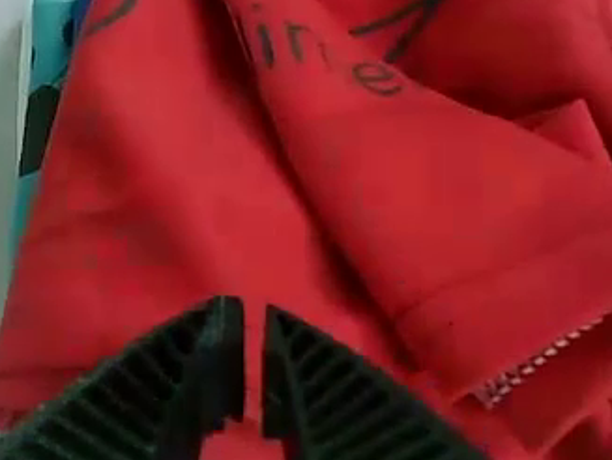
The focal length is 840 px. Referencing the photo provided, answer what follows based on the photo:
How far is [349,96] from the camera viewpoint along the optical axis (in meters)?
0.195

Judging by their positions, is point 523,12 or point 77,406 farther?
point 523,12

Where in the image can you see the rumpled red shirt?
(423, 171)

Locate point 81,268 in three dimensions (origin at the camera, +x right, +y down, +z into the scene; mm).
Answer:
(-49, 8, 182)

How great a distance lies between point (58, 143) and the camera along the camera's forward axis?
0.620 feet

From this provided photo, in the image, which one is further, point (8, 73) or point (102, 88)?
point (8, 73)

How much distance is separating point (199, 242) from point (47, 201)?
38 mm

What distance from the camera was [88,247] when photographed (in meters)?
0.183

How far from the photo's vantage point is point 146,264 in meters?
0.179

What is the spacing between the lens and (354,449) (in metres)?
0.098

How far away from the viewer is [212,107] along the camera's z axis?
19.4 cm

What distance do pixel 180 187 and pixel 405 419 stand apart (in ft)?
0.303

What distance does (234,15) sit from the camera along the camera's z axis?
19.3 cm

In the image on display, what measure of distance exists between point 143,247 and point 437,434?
97 millimetres

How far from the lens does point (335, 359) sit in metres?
0.115

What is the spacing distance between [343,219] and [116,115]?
5.5cm

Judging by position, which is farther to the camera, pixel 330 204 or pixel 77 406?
pixel 330 204

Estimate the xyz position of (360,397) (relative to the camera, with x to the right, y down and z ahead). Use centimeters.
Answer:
(0.7, 2.1, 10.8)
